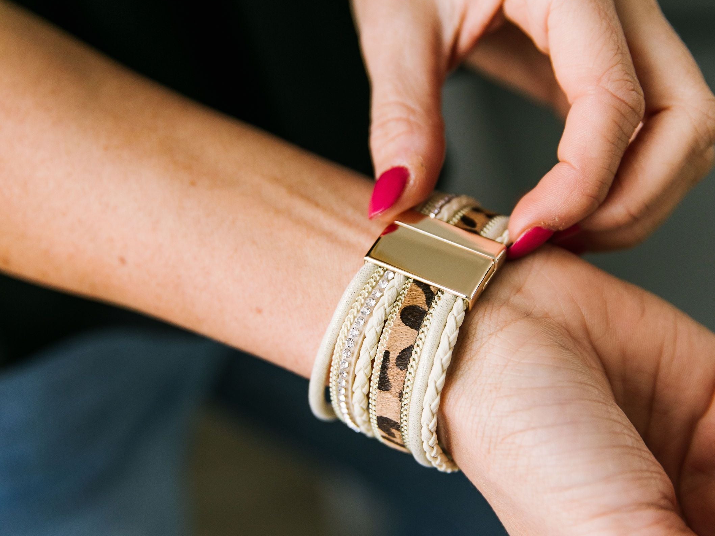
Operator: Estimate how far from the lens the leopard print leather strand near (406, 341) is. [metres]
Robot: The camera is 0.25 m from the leopard print leather strand near (406, 341).
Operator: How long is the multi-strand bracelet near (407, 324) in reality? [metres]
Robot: Approximately 0.06 m.
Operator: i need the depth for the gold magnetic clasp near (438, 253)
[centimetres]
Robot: The depth is 26 cm.
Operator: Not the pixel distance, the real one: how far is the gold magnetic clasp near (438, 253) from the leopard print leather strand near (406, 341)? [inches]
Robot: 1 in or so.
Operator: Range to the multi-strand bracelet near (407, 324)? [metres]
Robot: Its depth is about 0.25 m.
